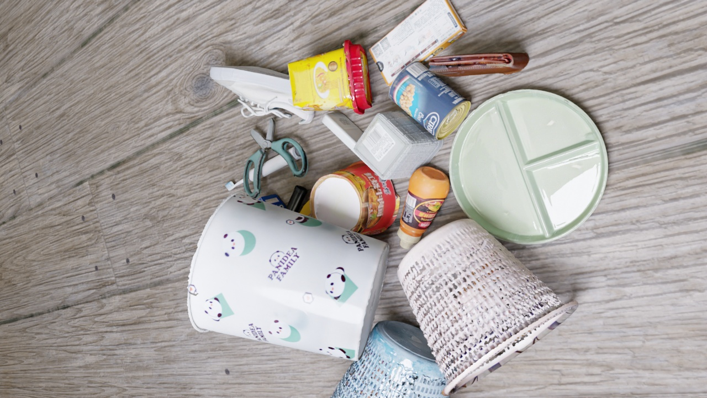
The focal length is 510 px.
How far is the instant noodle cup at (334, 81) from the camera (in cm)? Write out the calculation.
Opposite edges: (289, 76), (369, 76)
True size ≈ 13.6 cm
Size in the image = 369 - 289 = 80 px
Distance from the camera = focal length × true size / size in the image = 510 × 13.6 / 80 = 86.7 cm
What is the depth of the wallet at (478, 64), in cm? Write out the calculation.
Opposite edges: (429, 67), (528, 62)
True size ≈ 14.5 cm
Size in the image = √((528 - 429)² + (67 - 62)²) = 99 px
Distance from the camera = focal length × true size / size in the image = 510 × 14.5 / 99 = 74.7 cm
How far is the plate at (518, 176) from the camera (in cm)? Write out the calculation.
Opposite edges: (448, 166), (608, 166)
True size ≈ 23.9 cm
Size in the image = 608 - 448 = 160 px
Distance from the camera = focal length × true size / size in the image = 510 × 23.9 / 160 = 76.2 cm
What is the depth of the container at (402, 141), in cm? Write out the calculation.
Opposite edges: (372, 119), (429, 161)
True size ≈ 11.5 cm
Size in the image = √((429 - 372)² + (161 - 119)²) = 71 px
Distance from the camera = focal length × true size / size in the image = 510 × 11.5 / 71 = 82.6 cm
